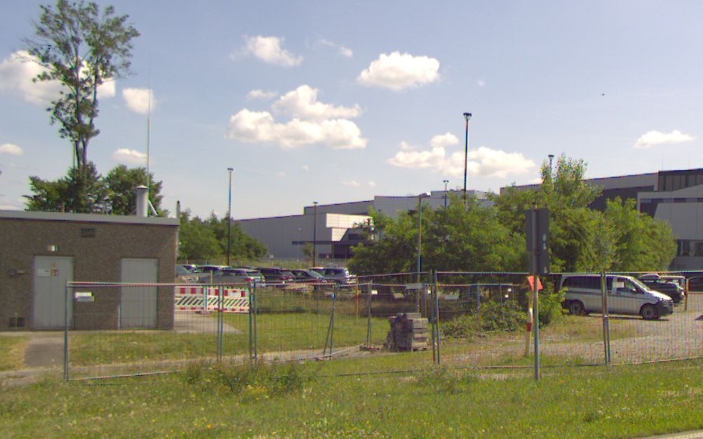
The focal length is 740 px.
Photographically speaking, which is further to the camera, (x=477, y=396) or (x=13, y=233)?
(x=13, y=233)

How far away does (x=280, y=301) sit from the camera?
1267 inches

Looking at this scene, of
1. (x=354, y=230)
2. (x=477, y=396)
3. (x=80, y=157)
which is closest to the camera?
(x=477, y=396)

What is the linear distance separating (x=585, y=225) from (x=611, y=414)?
30969 millimetres

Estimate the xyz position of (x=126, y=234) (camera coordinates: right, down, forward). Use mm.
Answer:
(-6736, 474, 23068)

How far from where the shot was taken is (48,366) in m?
14.6

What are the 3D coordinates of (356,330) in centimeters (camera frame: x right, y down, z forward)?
(19, 359, 2465)

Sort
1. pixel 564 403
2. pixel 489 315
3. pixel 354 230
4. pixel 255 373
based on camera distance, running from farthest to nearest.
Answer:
pixel 354 230
pixel 489 315
pixel 255 373
pixel 564 403

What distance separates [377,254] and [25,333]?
66.9 feet

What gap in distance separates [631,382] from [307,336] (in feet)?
48.8

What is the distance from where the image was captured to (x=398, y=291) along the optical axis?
121 ft

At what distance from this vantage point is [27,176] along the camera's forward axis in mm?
73049

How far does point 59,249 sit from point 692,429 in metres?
19.6

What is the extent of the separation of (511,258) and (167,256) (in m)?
15.5

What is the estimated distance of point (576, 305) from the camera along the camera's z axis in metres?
30.2

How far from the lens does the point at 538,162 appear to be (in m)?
41.0

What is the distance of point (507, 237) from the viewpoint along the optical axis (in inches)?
1298

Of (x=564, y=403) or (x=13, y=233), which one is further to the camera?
(x=13, y=233)

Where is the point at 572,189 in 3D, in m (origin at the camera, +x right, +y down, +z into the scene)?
(12.33, -1.63, 40.63)

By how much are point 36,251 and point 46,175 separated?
54.9 metres

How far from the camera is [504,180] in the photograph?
125 feet

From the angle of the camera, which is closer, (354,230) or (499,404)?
(499,404)

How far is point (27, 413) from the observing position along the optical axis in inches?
343
